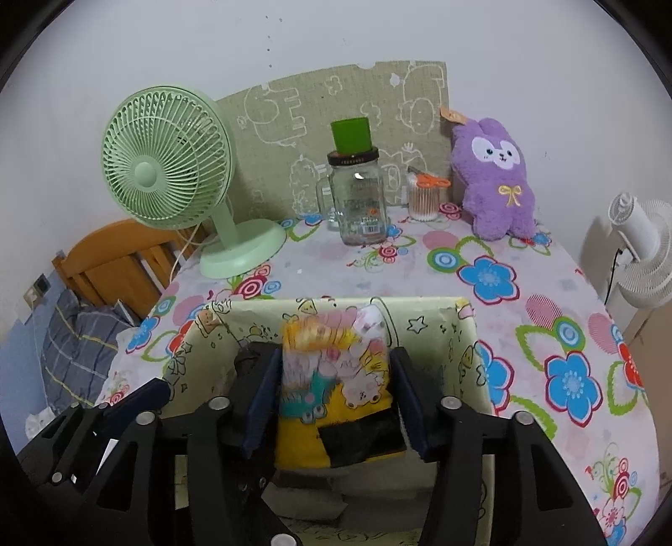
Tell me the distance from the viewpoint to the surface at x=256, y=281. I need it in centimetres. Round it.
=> Its depth is about 37 cm.
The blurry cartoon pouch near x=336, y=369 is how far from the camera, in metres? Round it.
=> 0.10 m.
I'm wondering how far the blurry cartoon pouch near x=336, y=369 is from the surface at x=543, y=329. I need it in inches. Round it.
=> Looks like 10 in.
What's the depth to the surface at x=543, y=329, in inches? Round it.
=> It's roughly 8 in from the lens.
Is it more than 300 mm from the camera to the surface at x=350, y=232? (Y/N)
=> Y
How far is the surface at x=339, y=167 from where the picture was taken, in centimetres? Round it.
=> The surface at x=339, y=167 sits about 32 cm away.
